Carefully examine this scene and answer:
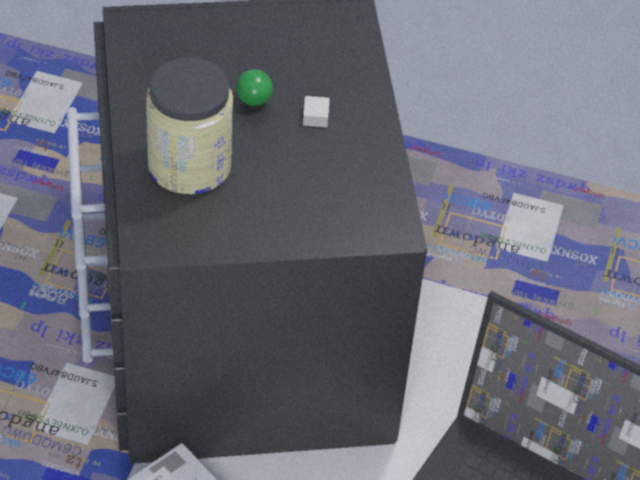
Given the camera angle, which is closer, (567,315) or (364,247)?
(364,247)

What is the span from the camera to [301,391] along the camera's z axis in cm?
201.1

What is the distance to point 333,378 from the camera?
6.562 feet

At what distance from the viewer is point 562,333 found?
1965 millimetres

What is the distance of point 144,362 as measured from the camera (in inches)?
76.12

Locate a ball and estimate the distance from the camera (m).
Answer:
(254,87), 1.945 m

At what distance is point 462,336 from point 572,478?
24.4 cm

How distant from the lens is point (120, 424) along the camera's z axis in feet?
6.69

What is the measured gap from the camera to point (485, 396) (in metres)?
2.09

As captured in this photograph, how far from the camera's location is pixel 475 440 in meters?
2.11

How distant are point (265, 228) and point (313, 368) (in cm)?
20.3

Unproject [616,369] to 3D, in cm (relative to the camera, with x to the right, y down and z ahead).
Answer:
(32.5, 14.2, 195.2)

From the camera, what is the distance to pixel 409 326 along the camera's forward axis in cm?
194.4

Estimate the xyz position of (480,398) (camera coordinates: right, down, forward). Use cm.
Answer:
(18.9, 18.6, 209.5)

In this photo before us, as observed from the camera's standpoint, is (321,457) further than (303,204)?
Yes

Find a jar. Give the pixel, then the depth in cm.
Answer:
[189,125], 180.2 cm

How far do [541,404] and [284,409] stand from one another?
0.969 ft

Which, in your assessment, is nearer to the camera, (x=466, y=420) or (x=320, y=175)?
(x=320, y=175)

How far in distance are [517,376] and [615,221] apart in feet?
1.35
